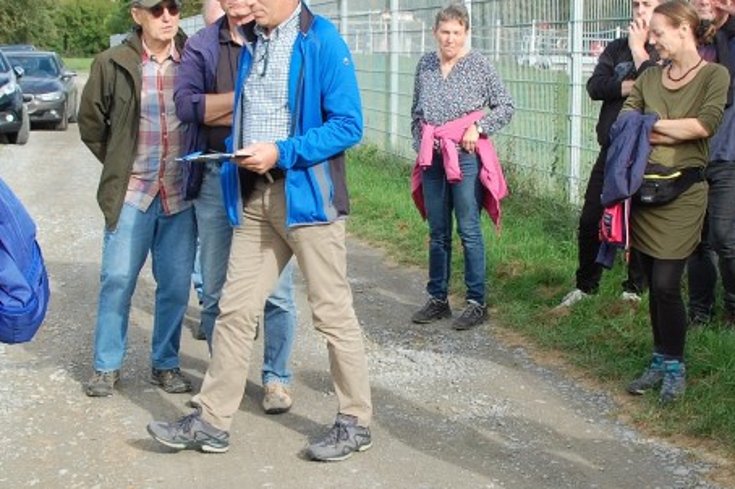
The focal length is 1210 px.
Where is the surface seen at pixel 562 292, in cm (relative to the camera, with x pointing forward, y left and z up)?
(788, -127, -31)

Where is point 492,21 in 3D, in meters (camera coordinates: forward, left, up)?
(11.16, -1.16, 2.05)

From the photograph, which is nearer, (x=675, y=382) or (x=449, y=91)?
(x=675, y=382)

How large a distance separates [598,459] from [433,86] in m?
3.27

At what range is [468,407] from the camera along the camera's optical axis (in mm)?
5959

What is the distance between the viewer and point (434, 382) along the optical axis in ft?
20.9

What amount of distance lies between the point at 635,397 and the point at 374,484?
1684 millimetres

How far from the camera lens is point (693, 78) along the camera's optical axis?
19.6ft

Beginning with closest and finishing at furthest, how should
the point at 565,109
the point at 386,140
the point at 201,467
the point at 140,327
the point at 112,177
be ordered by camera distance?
1. the point at 201,467
2. the point at 112,177
3. the point at 140,327
4. the point at 565,109
5. the point at 386,140

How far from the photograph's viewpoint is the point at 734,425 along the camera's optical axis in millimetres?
5439

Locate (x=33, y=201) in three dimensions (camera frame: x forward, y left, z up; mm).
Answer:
(13132, 3630, 465)

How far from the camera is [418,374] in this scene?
6.52m

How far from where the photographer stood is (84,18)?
65.3m

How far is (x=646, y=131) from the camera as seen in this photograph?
5898 mm

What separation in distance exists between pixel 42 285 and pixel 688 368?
3.85 m

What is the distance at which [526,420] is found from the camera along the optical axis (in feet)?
18.9

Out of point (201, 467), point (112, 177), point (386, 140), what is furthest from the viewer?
point (386, 140)

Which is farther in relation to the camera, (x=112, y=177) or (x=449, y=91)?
(x=449, y=91)

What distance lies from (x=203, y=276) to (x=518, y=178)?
468cm

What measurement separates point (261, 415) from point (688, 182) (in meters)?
2.38

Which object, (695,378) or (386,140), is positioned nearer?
(695,378)

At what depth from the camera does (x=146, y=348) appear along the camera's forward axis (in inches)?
281

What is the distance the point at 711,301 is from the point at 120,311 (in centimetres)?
336
